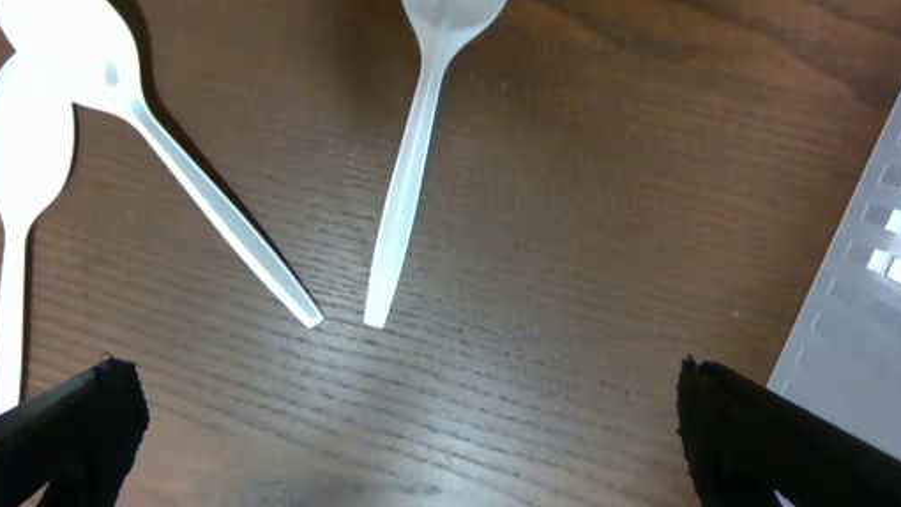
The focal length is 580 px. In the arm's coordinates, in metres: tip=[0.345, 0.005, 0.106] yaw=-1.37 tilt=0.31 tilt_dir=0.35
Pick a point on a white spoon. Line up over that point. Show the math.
White spoon: pixel (23, 136)
Going straight down, the gripper lands at: (416, 232)
Offset right in the picture ≈ -0.146 m
Offset up in the picture ≈ 0.034 m
Picture right, in the arm's axes = (cos(yaw), sin(yaw)) = (cos(-1.37), sin(-1.37)) = (0.199, -0.980)
Picture up, in the arm's axes = (-sin(yaw), cos(yaw)) = (0.980, 0.199)
Move = offset right · picture right + offset up · picture up = -0.146 · (0.199, -0.980) + 0.034 · (0.980, 0.199) = (0.004, 0.150) m
Target = tip + move = (0.345, 0.005) + (0.004, 0.150) = (0.349, 0.155) m
Distance to move = √(0.004² + 0.150²) = 0.150 m
Lined up before moving (within 0.02 m)? 0.150 ≥ 0.02, so no
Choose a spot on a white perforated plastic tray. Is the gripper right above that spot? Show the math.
White perforated plastic tray: pixel (871, 359)
Going straight down, the gripper lands at: (416, 232)
Offset right in the picture ≈ 0.142 m
Offset up in the picture ≈ -0.030 m
Picture right, in the arm's axes = (cos(yaw), sin(yaw)) = (cos(-1.37), sin(-1.37)) = (0.199, -0.980)
Picture up, in the arm's axes = (-sin(yaw), cos(yaw)) = (0.980, 0.199)
Move = offset right · picture right + offset up · picture up = 0.142 · (0.199, -0.980) + (-0.030) · (0.980, 0.199) = (-0.001, -0.145) m
Target = tip + move = (0.345, 0.005) + (-0.001, -0.145) = (0.344, -0.140) m
Distance to move = √((-0.001)² + (-0.145)²) = 0.145 m
Lined up (within 0.02 m)? 0.145 ≥ 0.02, so no
